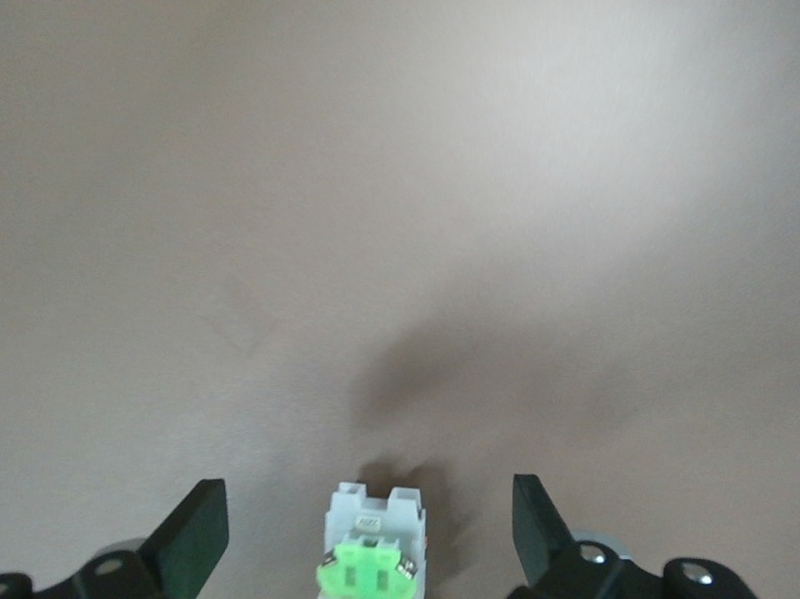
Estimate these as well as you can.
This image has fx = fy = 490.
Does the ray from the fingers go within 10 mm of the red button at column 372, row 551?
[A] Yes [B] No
[B] No
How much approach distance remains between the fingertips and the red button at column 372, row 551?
6 mm
